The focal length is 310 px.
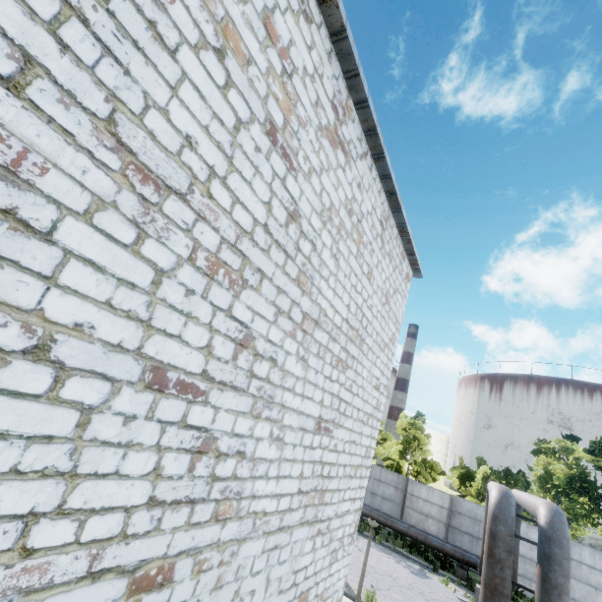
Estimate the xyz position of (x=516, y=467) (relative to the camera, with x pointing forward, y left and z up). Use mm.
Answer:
(69134, -47594, -36644)

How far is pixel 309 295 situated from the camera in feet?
17.2

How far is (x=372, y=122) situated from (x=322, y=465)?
6.84m

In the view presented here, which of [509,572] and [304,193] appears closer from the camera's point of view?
[304,193]

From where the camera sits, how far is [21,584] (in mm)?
2274

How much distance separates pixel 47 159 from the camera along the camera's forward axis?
2.17 m

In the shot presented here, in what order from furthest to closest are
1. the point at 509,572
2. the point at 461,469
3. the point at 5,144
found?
1. the point at 461,469
2. the point at 509,572
3. the point at 5,144

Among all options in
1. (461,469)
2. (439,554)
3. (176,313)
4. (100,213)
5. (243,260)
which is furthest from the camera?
(461,469)

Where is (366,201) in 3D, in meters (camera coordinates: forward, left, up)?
(6.90, -1.44, 2.20)

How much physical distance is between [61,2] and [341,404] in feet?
22.2

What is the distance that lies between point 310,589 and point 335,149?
8.46 metres

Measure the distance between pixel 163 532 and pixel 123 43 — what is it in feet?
14.7

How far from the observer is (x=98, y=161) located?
8.00ft

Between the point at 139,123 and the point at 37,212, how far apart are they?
1.12 metres

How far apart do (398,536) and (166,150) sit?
26.4 m

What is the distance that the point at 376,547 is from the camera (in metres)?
18.0

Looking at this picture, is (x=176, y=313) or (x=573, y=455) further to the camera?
(x=573, y=455)

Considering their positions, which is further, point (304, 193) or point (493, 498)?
point (493, 498)

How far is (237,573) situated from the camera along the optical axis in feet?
14.2

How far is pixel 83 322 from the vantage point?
8.04 feet

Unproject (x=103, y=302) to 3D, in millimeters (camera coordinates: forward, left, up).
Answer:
(2562, 1596, -9)

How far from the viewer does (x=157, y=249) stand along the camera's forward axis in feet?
9.55

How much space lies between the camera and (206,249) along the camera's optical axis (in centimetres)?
337
